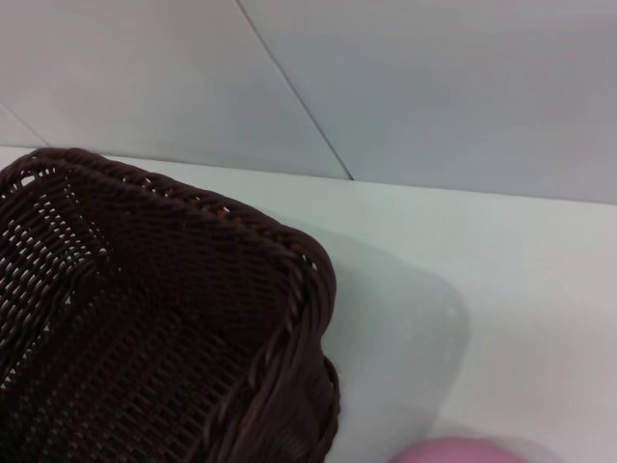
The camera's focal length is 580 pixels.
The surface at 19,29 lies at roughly 17.4 in from the camera.
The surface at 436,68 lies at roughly 13.4 in from the camera.
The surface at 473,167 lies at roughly 15.9 in from the camera.
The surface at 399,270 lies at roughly 16.8 in from the camera.
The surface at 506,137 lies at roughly 14.4 in from the camera.
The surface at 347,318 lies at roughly 16.4 in from the camera.
